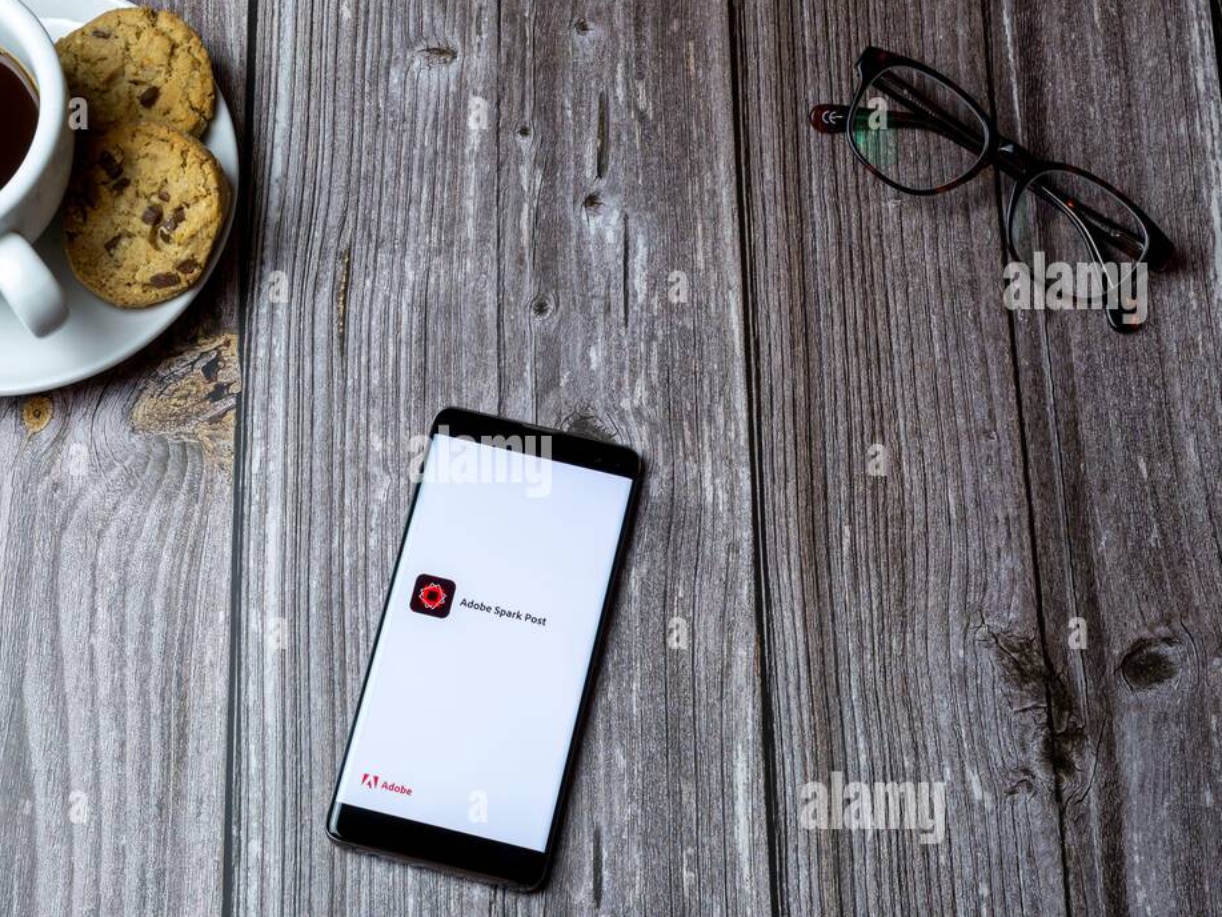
Give me the longest visible dimension of the smartphone at pixel (485, 648). In metres, please. Return JSON. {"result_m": 0.159}
Please work out how wide the smartphone at pixel (485, 648) is. In metres, please. Return JSON. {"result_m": 0.077}
What is the length of the eyeglasses at pixel (1040, 199) at its widest or tallest, whichever is longer? In metres, please. Return JSON. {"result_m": 0.134}
Before I do anything, I need to know how wide the chocolate chip cookie at pixel (144, 213) is. In metres, please. Return JSON. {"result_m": 0.061}
At what distance from the camera does the chocolate chip cookie at pixel (144, 213) appear? In metres, please. Return JSON. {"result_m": 0.534}
